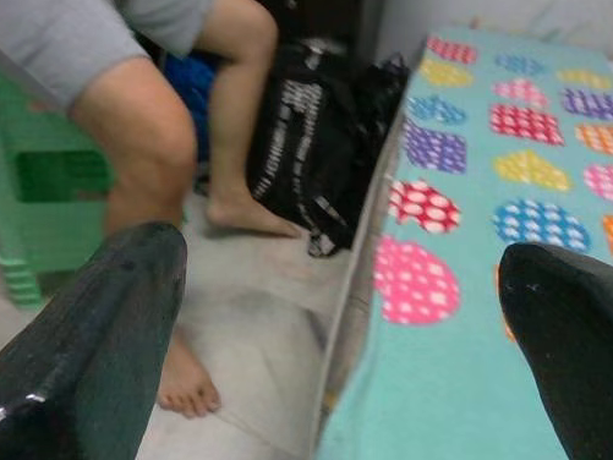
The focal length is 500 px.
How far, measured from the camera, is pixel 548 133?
914 millimetres

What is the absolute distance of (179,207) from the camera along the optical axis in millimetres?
721

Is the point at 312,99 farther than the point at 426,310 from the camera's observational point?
Yes

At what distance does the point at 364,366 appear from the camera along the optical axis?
1.497 ft

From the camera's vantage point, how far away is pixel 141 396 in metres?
0.08

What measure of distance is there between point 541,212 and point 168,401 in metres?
0.68

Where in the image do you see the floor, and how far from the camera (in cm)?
[274, 286], 112.0 cm

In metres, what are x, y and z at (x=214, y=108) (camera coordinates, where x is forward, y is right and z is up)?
(1.012, -0.185, 0.248)

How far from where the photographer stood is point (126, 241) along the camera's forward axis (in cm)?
8.7

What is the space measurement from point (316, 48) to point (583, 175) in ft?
2.22

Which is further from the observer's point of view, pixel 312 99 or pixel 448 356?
pixel 312 99

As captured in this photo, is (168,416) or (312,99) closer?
(168,416)

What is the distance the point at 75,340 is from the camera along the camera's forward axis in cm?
6.3

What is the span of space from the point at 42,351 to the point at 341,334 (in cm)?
50.0

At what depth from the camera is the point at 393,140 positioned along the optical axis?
879mm

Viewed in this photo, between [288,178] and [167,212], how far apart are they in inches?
22.08

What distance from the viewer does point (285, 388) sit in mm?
925

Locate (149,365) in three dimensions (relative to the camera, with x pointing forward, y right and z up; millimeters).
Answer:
(85, -26, -23)
